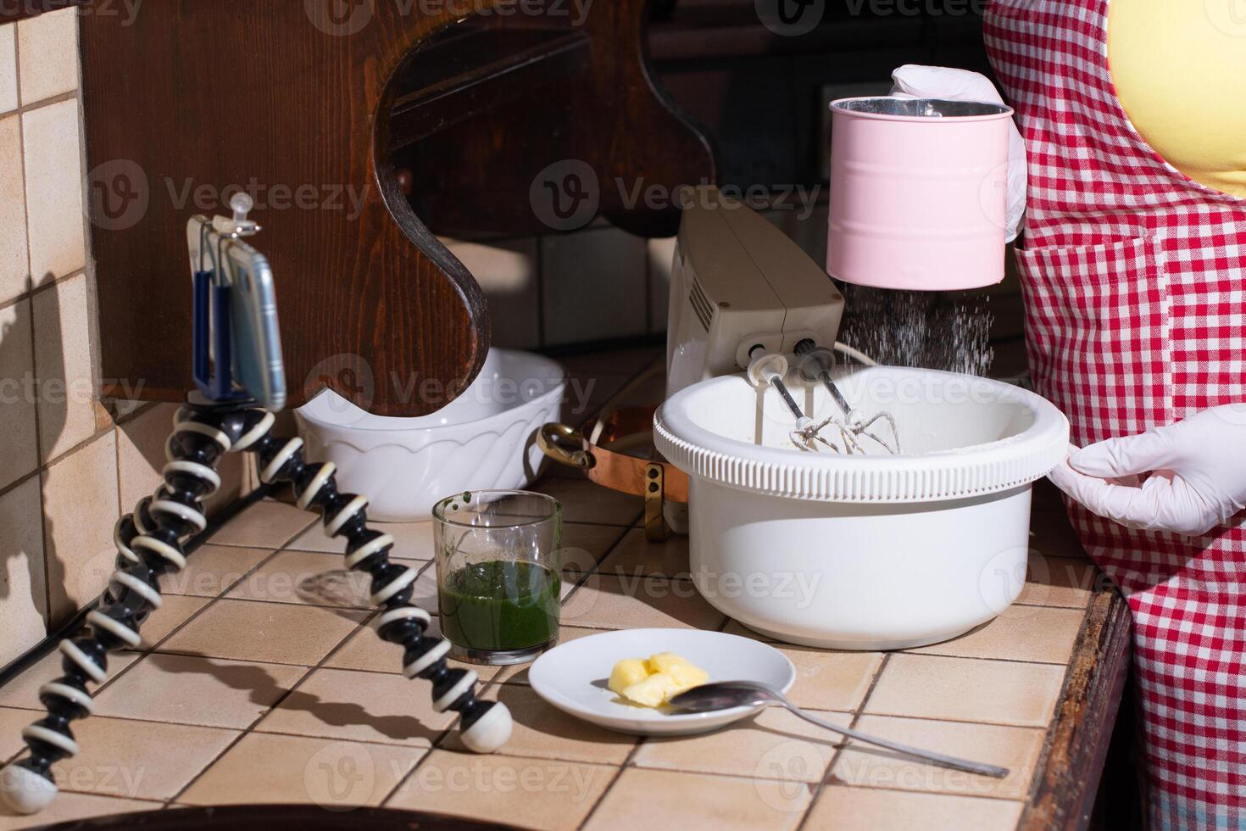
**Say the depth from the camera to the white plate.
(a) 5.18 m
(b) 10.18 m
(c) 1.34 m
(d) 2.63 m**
c

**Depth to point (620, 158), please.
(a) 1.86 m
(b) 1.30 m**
a

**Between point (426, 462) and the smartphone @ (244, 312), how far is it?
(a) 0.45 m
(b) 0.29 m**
a

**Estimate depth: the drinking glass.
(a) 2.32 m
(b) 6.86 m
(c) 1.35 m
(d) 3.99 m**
c

